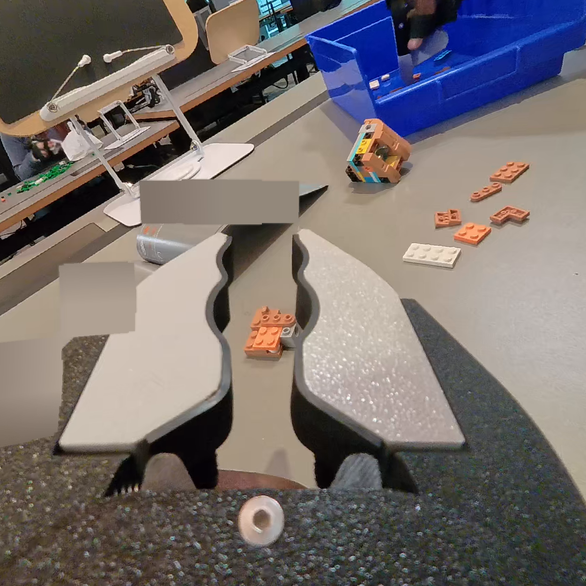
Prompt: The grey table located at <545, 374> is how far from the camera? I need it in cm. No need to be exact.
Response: Depth: 18 cm.

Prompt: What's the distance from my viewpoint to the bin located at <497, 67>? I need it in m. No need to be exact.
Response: The depth is 0.36 m.

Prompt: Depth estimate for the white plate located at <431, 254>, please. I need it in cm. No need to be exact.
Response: The white plate located at <431, 254> sits about 25 cm away.

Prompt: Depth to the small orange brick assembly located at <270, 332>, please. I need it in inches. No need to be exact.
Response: The small orange brick assembly located at <270, 332> sits about 9 in away.

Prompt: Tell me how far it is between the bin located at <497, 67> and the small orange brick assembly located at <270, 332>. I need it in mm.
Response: Around 342 mm.

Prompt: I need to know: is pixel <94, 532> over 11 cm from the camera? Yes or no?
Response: no

